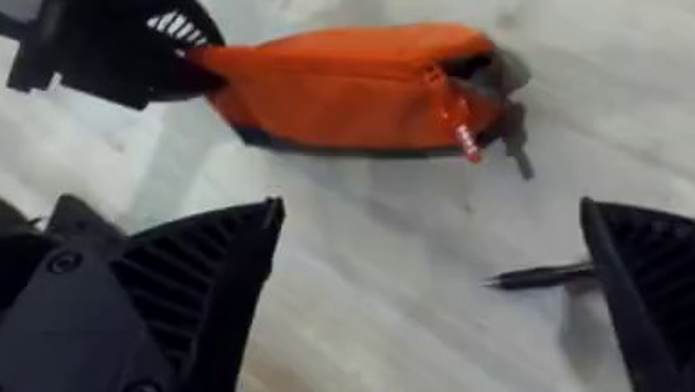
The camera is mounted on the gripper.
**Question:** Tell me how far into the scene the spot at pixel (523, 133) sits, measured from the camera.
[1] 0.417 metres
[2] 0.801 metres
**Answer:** 1

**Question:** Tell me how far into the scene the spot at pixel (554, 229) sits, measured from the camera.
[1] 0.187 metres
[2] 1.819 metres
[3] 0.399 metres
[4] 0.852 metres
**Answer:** 3

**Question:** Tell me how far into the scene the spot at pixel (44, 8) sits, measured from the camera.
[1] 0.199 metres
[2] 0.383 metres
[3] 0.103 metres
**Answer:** 2

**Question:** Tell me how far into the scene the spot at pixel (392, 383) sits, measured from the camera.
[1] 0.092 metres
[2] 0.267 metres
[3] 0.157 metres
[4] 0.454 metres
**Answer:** 4

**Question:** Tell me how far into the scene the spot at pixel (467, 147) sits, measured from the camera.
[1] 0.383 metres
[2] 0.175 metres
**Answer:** 1

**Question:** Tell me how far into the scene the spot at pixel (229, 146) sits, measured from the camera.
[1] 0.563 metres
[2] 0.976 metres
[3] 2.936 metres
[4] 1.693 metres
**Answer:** 1

